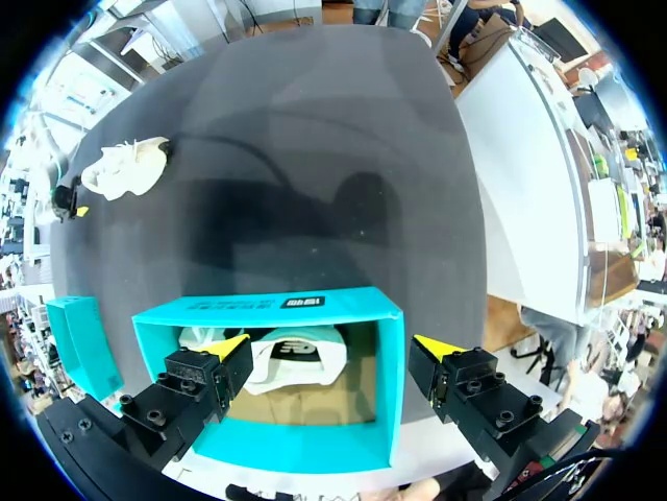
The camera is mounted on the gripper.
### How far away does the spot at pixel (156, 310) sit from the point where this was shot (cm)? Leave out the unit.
25.6

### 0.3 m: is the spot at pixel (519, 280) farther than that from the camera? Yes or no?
yes

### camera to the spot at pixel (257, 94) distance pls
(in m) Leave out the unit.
0.339

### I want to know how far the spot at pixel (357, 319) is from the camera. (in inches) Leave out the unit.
8.5

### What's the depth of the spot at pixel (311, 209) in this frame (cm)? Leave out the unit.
35.0

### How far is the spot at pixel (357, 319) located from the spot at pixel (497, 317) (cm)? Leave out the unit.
145.6

